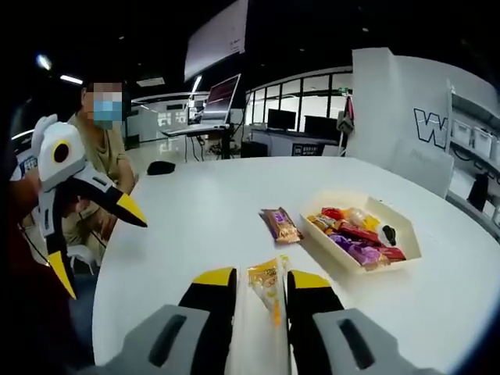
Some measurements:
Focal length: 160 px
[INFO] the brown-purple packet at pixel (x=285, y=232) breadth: 1.3 in
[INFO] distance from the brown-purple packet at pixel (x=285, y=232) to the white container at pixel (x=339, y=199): 5.9 in
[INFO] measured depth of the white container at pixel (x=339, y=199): 11.7 in
